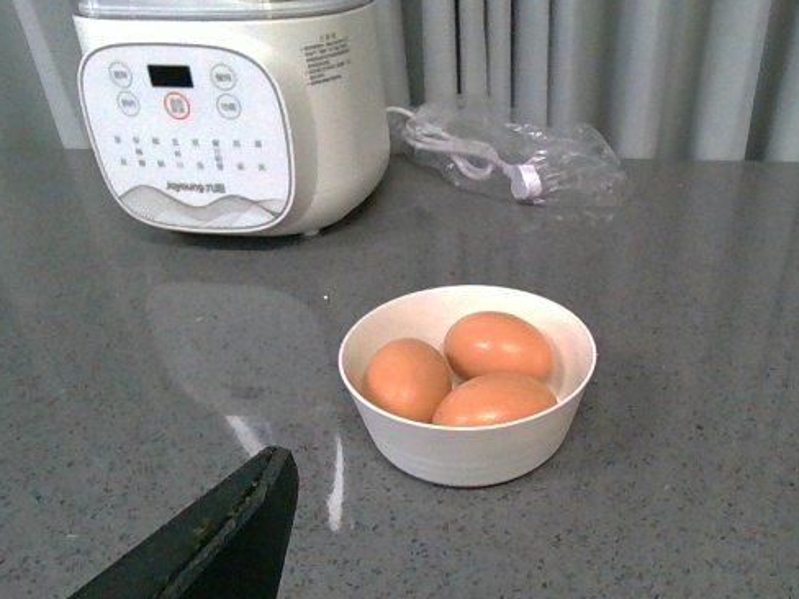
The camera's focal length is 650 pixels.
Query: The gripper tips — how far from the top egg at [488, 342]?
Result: 222 mm.
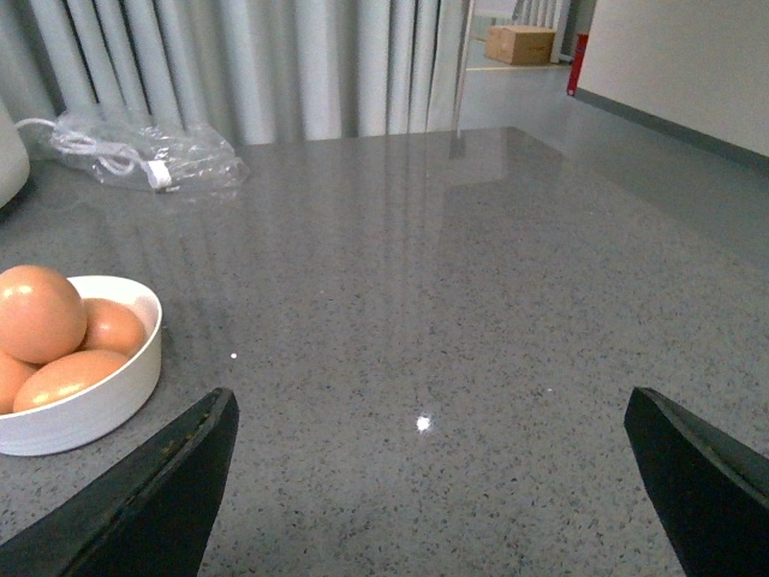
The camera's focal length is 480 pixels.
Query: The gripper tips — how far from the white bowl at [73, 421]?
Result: 219 mm.
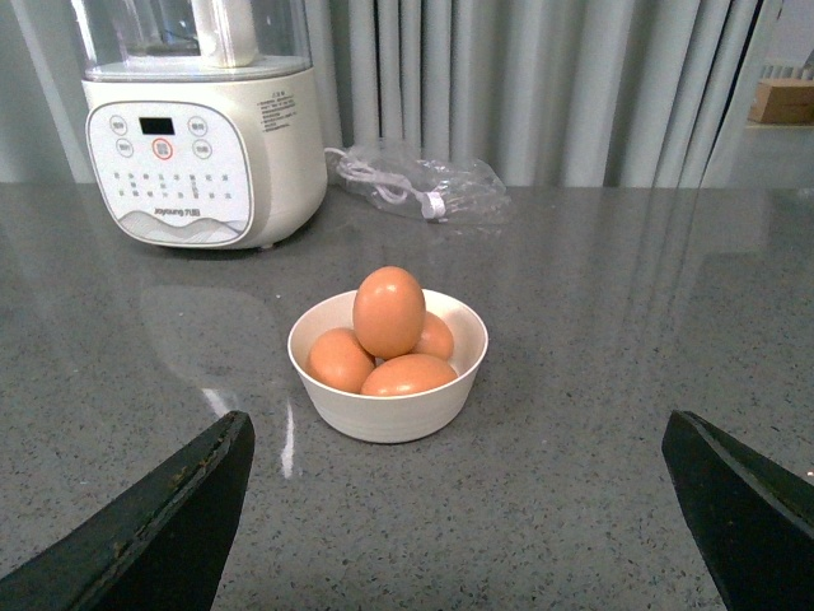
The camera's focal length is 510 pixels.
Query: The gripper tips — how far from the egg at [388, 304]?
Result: 181 mm.
